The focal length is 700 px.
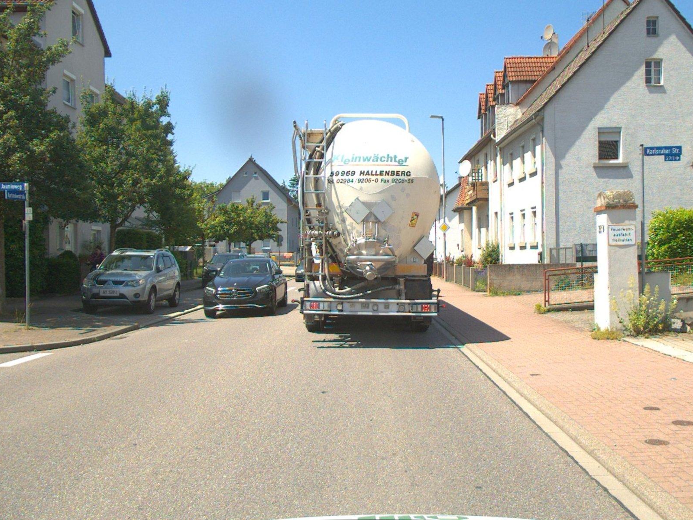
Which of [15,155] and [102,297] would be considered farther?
[102,297]

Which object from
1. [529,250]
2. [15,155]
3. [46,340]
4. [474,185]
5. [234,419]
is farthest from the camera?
[474,185]

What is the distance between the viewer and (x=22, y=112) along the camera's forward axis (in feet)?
51.8

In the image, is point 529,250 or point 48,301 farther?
point 529,250

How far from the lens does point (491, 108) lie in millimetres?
42694

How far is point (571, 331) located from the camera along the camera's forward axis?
1308 cm

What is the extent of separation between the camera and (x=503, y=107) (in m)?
35.8

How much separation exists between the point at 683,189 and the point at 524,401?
23195 millimetres

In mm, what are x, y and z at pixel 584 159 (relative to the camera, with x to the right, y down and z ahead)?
(9449, -3793, 27406)

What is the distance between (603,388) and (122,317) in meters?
13.6

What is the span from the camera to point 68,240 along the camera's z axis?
27039 millimetres

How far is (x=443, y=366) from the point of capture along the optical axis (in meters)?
9.75

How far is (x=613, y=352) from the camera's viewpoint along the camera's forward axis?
10500 mm

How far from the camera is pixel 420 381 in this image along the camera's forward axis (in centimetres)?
862

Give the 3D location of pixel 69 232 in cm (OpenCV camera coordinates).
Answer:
(-1056, -98, 2715)

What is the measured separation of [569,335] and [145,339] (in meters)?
8.01

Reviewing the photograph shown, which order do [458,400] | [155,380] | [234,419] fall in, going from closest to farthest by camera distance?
1. [234,419]
2. [458,400]
3. [155,380]

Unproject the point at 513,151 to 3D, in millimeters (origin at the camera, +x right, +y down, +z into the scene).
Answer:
(8023, -4980, 33262)

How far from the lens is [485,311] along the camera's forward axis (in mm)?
17951

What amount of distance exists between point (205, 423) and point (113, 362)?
15.6 feet

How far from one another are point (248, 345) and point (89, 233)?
1886 cm

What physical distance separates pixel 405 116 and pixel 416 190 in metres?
1.41
